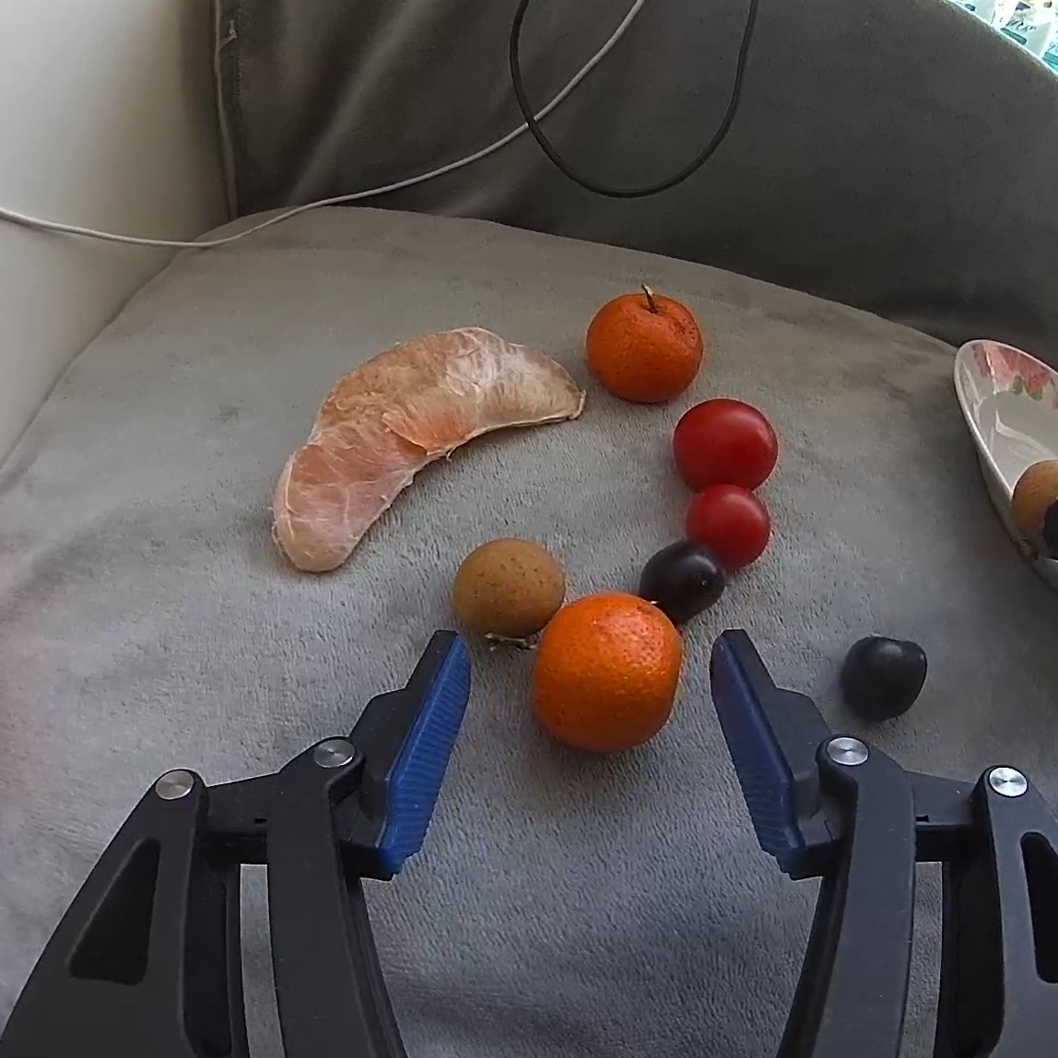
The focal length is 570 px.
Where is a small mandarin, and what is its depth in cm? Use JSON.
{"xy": [607, 671], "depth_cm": 10.6}
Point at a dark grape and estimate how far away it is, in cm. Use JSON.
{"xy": [681, 579], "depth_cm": 14.1}
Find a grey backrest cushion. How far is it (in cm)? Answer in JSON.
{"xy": [787, 116], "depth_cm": 22.1}
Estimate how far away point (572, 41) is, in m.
0.201
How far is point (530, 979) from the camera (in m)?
0.084
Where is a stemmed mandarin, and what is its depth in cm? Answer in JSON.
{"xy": [644, 346], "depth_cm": 18.2}
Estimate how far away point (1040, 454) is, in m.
0.228
